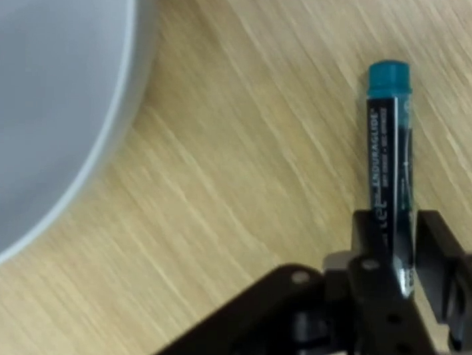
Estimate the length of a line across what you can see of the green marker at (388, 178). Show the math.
Real size ≈ 1.5 cm
Edge pixels: (369, 179), (412, 178)
Size in the image = √((412 - 369)² + (179 - 178)²) = 43 px
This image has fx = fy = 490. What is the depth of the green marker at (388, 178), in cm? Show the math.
Depth = focal length × real size / size in the image = 490 × 1.5 / 43 = 17.1 cm
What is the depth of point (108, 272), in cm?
20.1
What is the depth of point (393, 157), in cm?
16.8
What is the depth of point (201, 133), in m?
0.186
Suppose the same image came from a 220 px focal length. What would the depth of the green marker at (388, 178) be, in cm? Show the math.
Depth = focal length × real size / size in the image = 220 × 1.5 / 43 = 7.7 cm
